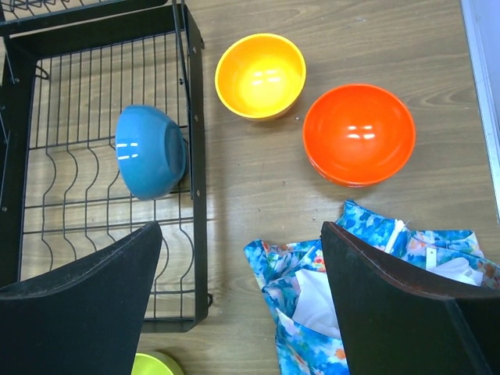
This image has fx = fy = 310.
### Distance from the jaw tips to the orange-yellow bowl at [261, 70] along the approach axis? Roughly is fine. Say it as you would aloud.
Three hundred one millimetres

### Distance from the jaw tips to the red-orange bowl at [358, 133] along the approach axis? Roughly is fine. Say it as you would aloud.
One hundred eighty-six millimetres

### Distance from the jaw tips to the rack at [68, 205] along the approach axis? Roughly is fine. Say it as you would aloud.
One hundred ninety-eight millimetres

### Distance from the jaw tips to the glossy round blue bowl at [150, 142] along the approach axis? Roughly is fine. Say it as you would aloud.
One hundred sixty-nine millimetres

